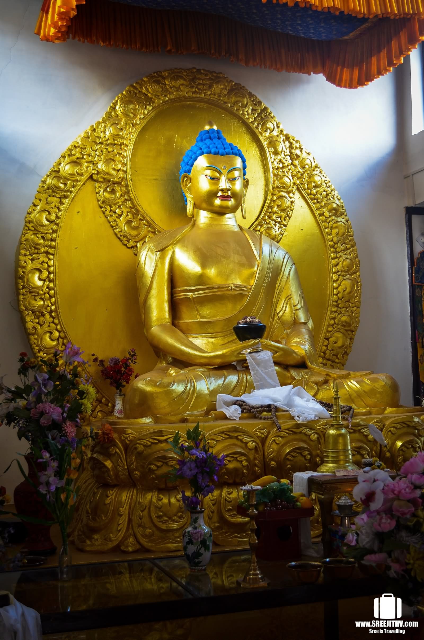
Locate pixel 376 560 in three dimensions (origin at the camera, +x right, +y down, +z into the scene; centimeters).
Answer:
(51, 74, 224)

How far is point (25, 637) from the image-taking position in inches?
90.7

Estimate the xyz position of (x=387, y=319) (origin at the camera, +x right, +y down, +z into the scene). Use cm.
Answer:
(151, 0, 625)

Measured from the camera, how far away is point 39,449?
3352 mm

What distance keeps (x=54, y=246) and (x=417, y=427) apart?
274cm

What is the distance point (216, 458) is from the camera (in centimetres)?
313

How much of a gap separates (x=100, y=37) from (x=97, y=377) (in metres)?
2.47

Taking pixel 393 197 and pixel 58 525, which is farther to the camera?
pixel 393 197

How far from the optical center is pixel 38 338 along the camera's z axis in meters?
5.06

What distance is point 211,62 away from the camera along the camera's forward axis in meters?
5.90

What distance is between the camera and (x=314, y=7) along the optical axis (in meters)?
4.50

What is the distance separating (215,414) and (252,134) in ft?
8.71

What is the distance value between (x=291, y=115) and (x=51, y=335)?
2.74 m

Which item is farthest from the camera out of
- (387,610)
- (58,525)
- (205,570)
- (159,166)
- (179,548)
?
(159,166)

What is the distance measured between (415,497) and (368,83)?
4401mm

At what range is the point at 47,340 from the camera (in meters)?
5.09

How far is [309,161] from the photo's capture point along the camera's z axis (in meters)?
5.96

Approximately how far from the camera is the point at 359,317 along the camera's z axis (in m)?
6.02

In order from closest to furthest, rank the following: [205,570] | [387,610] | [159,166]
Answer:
[387,610]
[205,570]
[159,166]

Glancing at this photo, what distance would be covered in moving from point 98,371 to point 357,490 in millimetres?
3183

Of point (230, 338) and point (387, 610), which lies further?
point (230, 338)

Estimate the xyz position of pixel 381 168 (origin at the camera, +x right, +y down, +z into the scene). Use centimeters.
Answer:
(147, -131, 632)

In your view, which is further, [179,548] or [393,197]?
[393,197]
